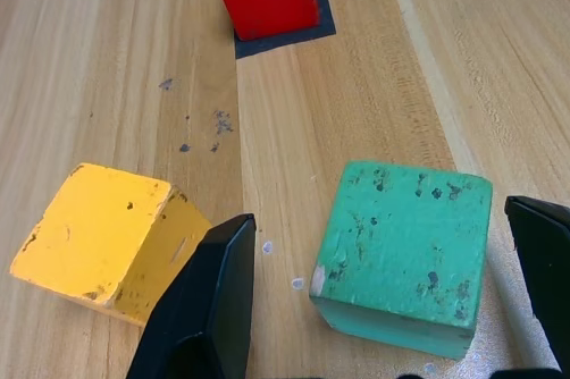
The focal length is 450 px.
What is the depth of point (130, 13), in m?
0.25
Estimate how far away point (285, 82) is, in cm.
19.9
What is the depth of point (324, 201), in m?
0.17
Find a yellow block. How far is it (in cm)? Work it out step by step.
Position in the image: (118, 232)
Endpoints: (74, 300), (153, 179)
Size in pixels = sqrt((153 - 74)**2 + (300 - 179)**2) = 145 px
Actual size ~ 4.0 cm
Depth = focal length * actual size / size in pixels = 450 * 4.0 / 145 = 12.4 cm
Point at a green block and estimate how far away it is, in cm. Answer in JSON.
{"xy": [399, 271], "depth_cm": 10.6}
